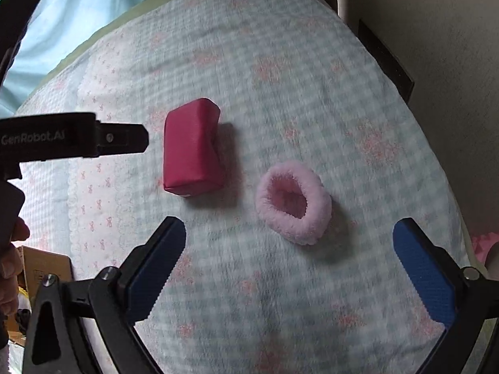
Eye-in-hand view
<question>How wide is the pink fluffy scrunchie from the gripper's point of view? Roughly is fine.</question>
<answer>0.07 m</answer>
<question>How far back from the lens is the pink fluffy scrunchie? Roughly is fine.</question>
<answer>0.22 m</answer>
